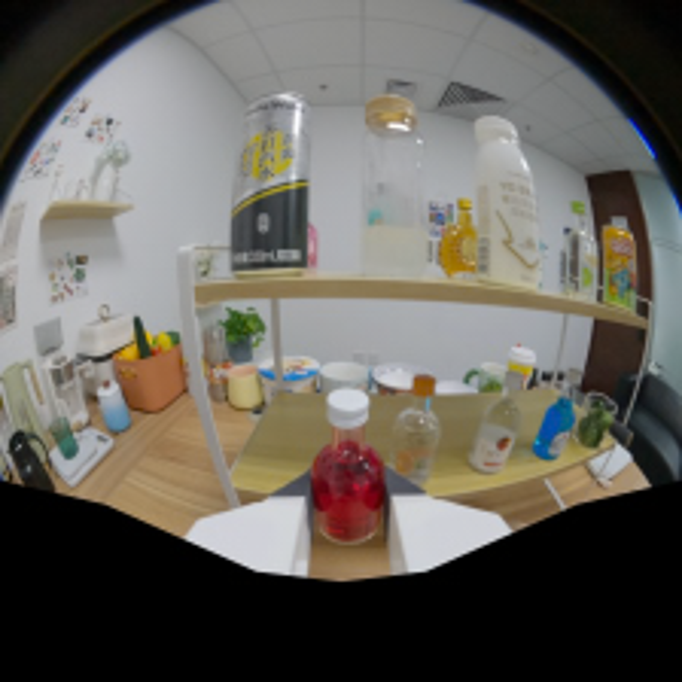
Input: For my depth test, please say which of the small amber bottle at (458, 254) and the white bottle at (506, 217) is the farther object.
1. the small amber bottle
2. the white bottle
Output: 1
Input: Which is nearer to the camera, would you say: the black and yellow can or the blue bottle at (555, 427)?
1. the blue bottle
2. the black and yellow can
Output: 2
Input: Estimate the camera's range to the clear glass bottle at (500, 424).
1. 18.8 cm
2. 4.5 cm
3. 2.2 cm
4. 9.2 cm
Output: 1
